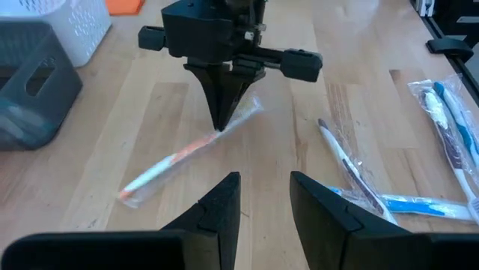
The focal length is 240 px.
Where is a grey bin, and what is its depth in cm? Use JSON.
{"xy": [40, 82], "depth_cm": 27.4}
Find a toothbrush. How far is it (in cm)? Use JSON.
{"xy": [432, 103], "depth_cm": 29.5}
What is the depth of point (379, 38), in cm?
38.2
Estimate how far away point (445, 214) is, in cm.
22.3
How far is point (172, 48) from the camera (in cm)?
19.4
